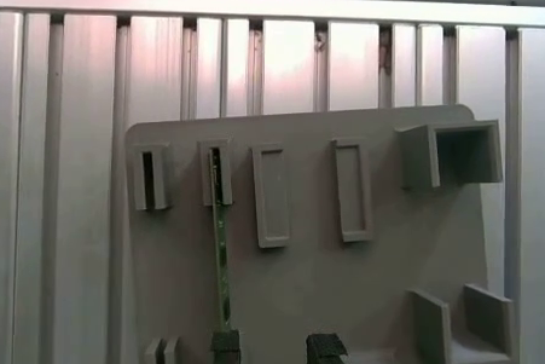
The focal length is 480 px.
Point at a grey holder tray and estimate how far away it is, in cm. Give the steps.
Pixel: (357, 227)
Endpoints: (137, 292), (486, 269)
Apparent size = √((486 − 137)² + (292 − 269)²) = 350 px
Physical size ≈ 20.5 cm
Distance = focal length × physical size / apparent size = 480 × 20.5 / 350 = 28.1 cm
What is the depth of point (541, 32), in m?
0.295
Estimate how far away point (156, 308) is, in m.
0.274
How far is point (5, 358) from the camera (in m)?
0.276
